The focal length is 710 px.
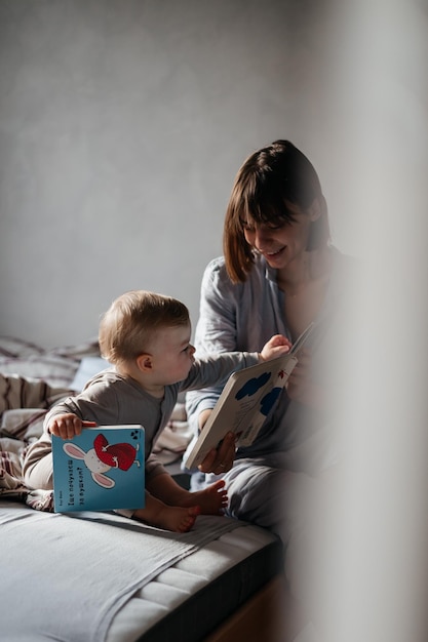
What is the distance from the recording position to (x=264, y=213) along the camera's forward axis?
121 centimetres

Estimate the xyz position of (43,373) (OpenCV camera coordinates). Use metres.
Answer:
(-0.48, 0.15, 1.99)

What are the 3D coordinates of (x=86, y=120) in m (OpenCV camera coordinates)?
(-0.40, -0.63, 2.24)

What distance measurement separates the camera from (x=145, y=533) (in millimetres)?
1021

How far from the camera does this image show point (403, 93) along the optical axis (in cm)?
31

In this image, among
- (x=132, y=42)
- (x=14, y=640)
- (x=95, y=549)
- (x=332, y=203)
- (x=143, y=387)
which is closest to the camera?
(x=14, y=640)

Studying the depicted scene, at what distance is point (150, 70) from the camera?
2119mm

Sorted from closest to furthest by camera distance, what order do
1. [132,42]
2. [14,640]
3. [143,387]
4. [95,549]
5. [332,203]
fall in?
[14,640] < [95,549] < [143,387] < [332,203] < [132,42]

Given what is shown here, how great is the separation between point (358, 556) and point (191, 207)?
6.25 ft

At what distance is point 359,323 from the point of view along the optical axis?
0.89ft

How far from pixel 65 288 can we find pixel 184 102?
2.36 ft

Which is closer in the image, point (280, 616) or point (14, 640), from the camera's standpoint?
point (14, 640)

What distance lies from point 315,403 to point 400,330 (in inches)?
38.7

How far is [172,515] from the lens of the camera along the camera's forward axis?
3.52 feet

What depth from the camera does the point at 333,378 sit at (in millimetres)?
458

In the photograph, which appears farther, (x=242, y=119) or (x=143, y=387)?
(x=242, y=119)

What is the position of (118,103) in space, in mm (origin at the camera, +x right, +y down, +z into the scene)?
(-294, -673, 2184)

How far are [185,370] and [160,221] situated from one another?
1.06m

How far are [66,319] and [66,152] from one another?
0.54 meters

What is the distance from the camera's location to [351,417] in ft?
0.92

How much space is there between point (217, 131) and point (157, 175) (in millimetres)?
236

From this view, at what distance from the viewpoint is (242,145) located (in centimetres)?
203

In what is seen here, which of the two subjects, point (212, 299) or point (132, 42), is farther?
point (132, 42)
